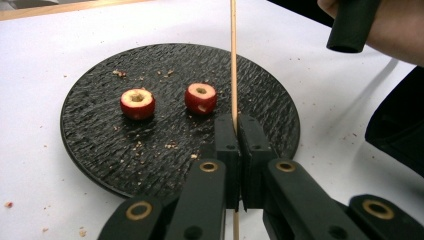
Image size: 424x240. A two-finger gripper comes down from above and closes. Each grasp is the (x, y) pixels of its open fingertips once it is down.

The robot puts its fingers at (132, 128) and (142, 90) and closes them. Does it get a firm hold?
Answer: Yes

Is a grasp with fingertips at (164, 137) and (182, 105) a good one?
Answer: No

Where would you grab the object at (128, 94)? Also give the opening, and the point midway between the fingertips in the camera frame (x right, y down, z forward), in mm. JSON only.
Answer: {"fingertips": [[106, 105], [166, 109]], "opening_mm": 51, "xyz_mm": [-67, -11, 193]}

